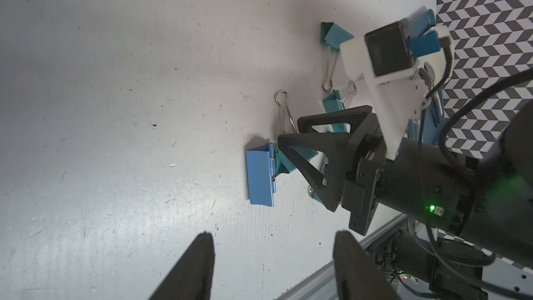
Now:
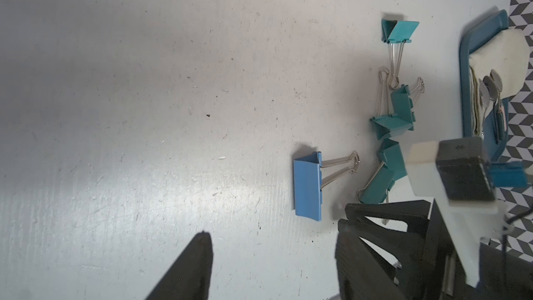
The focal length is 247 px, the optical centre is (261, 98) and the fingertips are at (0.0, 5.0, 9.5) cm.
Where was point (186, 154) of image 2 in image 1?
[134, 165]
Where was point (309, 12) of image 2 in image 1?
[251, 20]
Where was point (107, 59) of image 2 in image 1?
[39, 78]
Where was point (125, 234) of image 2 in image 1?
[72, 252]
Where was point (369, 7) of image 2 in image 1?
[308, 12]
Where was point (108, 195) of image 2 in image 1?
[50, 215]
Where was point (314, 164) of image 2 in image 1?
[265, 153]
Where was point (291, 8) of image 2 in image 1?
[232, 18]
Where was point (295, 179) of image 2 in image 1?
[248, 171]
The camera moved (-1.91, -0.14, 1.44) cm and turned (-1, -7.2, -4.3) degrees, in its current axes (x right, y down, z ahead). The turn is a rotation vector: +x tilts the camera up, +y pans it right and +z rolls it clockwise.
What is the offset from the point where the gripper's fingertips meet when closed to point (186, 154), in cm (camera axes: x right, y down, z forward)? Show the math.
Match in image 1: (134, 165)
Lens distortion: small
Corrected for the turn = (134, 165) rotated by (1, 7.2, 4.3) degrees = (167, 149)
Shift in x = 167 − 186 = -19 px
Pixels from centre = 167 − 261 = -94 px
Depth = (focal length × move right − pixels from centre × move ahead) / shift = (247 × (-1.91) − (-94) × 1.44) / (-19) = (-471.77 − (-135.36)) / (-19) = -336.41 / (-19) = 17.7 cm
Right of the camera ≈ -5.4 cm
Down from the camera ≈ 3.8 cm
Offset = (right, down, depth) − fingertips = (-5.4, 3.8, 17.7) − (0.0, 5.0, 9.5) = (-5.4, -1.2, 8.2) cm
Between the fingers? no
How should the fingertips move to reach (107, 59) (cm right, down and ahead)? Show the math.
Match in image 1: (39, 78)
Lens distortion: small
Corrected for the turn = (39, 78) rotated by (1, 7.2, 4.3) degrees = (91, 62)
Shift in x = 91 − 107 = -16 px
Pixels from centre = 91 − 261 = -170 px
Depth = (focal length × move right − pixels from centre × move ahead) / shift = (247 × (-1.91) − (-170) × 1.44) / (-16) = (-471.77 − (-244.8)) / (-16) = -226.97 / (-16) = 14.2 cm
Right of the camera = (x − centre x) × depth / focal length = (107 − 261) × 14.2 / 247 = -8.9 cm
Down from the camera = (y − centre y) × depth / focal length = (59 − 98) × 14.2 / 247 = -2.2 cm
Offset = (right, down, depth) − fingertips = (-8.9, -2.2, 14.2) − (0.0, 5.0, 9.5) = (-8.9, -7.2, 4.7) cm
Between the fingers? no
